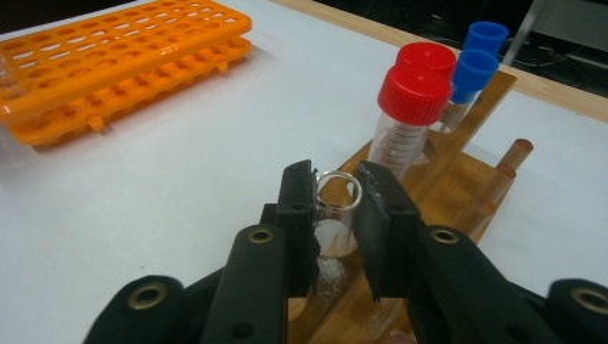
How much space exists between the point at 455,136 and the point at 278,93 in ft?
0.687

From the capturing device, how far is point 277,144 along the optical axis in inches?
10.70

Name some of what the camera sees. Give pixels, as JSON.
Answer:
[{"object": "open glass tube", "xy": [334, 208]}]

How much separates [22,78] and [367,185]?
0.300 meters

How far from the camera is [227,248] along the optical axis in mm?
202

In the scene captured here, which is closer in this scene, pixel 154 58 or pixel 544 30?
pixel 154 58

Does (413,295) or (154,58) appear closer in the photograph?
(413,295)

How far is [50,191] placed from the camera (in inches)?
9.09

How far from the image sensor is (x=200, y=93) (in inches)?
12.66

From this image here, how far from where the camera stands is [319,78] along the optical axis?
346mm

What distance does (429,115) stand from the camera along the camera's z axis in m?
0.096

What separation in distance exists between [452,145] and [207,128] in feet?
0.692

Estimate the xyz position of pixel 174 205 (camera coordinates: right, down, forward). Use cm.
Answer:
(-9.3, 2.5, 22.5)

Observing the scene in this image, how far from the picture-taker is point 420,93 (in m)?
0.092

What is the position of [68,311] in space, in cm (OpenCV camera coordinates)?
(-13.2, 7.9, 17.4)

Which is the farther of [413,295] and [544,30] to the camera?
[544,30]

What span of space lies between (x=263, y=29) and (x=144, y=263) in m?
0.350

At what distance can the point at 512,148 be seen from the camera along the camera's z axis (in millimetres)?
172
